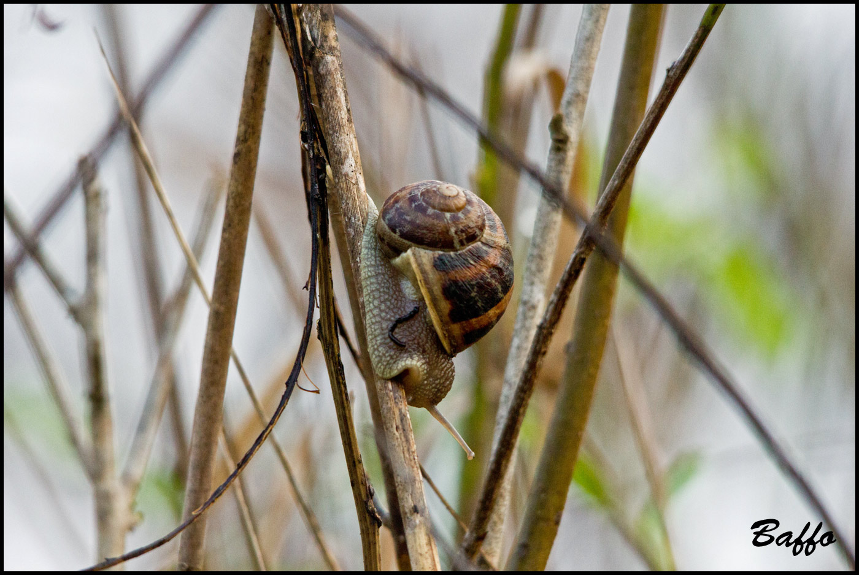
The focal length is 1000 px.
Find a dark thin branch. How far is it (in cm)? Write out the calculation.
Pixel: (601, 240)
Edge pixels: (343, 8), (855, 562)
Apparent span = √((855 − 343)² + (562 − 8)²) = 754 px
Actual span ≈ 13.1 cm
Depth = focal length × actual span / apparent span = 1000 × 13.1 / 754 = 17.4 cm
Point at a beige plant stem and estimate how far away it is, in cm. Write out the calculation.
Pixel: (589, 309)
Edge pixels: (534, 566), (654, 4)
Apparent span = √((654 − 534)² + (566 − 4)²) = 575 px
Actual span ≈ 12.9 cm
Depth = focal length × actual span / apparent span = 1000 × 12.9 / 575 = 22.4 cm
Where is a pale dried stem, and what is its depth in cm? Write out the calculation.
Pixel: (225, 289)
Edge pixels: (186, 568), (264, 10)
Apparent span = √((264 − 186)² + (568 − 10)²) = 563 px
Actual span ≈ 11.2 cm
Depth = focal length × actual span / apparent span = 1000 × 11.2 / 563 = 19.9 cm
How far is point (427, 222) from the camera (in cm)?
22.9
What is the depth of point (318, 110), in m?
0.182
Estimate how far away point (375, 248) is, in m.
0.237
